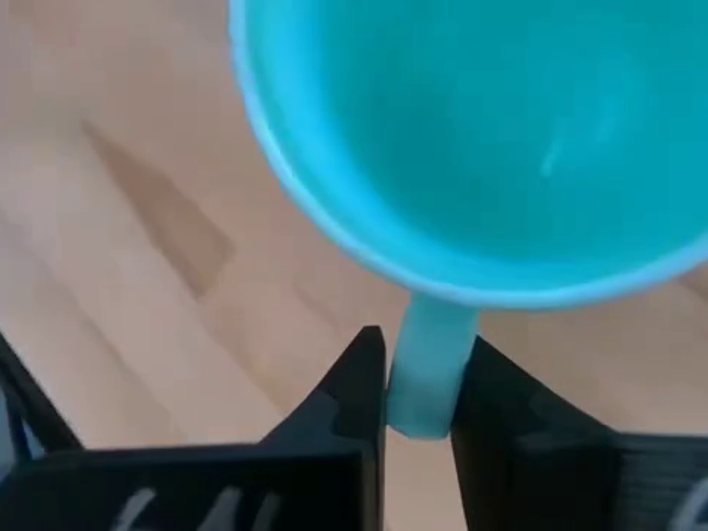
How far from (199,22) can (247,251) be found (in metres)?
0.104

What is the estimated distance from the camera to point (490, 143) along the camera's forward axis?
0.121 meters

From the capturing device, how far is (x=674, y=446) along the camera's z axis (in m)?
0.035

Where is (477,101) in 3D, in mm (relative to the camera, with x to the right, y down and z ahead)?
(31, -42, 121)

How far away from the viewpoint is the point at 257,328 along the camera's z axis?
19.8cm

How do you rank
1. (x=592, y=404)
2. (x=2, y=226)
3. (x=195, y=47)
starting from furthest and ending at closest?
(x=2, y=226), (x=195, y=47), (x=592, y=404)

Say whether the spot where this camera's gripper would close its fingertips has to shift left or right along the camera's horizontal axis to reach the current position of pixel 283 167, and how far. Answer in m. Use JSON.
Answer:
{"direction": "left", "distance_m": 0.025}

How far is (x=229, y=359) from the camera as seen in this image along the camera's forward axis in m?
0.203

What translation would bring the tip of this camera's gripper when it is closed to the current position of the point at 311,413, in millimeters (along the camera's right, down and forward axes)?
(-20, 2, -42)

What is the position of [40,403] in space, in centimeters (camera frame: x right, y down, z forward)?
(-16.1, 7.1, 25.0)

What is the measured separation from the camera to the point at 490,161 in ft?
0.396

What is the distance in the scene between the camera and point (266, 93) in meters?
0.081

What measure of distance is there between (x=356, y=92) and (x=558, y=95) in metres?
0.051

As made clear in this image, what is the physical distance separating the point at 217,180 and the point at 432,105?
117mm

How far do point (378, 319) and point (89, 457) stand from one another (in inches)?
5.63

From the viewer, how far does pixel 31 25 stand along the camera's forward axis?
10.10 inches

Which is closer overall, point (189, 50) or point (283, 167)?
point (283, 167)

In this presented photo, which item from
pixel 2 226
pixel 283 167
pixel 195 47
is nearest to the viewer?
pixel 283 167

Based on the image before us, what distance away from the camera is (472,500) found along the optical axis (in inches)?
3.16

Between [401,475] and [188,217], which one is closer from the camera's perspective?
[401,475]

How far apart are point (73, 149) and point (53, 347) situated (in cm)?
10.1

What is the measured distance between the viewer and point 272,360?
19.4 centimetres

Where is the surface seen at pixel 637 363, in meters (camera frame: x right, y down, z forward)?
(0.086, 0.030, 0.140)

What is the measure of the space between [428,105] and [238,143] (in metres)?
0.108

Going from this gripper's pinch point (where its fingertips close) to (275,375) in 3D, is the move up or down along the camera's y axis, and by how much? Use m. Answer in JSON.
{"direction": "down", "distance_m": 0.026}

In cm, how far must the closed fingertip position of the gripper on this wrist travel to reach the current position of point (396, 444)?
7.8
